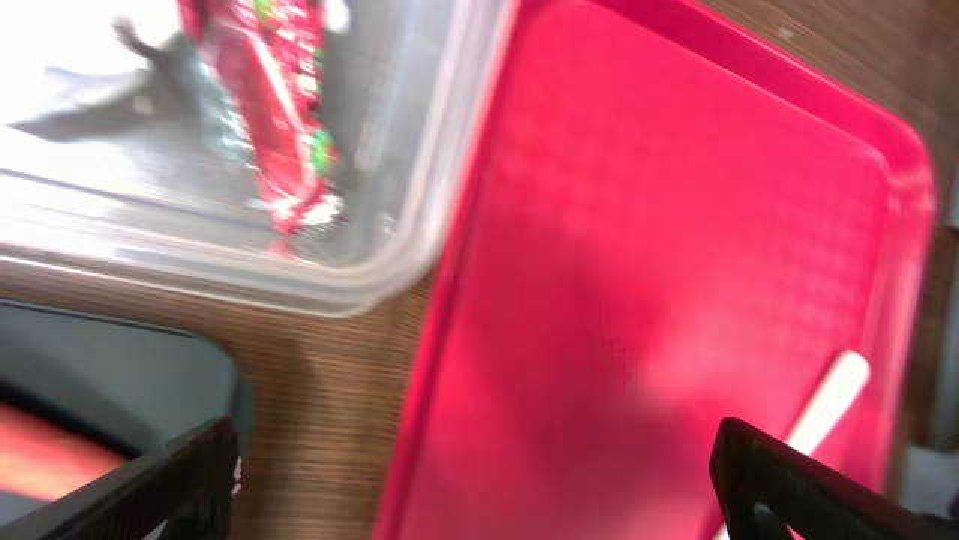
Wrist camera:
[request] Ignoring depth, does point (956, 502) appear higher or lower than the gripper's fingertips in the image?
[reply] lower
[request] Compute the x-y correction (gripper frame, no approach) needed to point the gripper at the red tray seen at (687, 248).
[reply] right 4.2 in, down 1.1 in
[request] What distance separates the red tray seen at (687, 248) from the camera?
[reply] 9.9 in
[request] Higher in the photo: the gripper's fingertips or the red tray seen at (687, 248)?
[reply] the red tray seen at (687, 248)
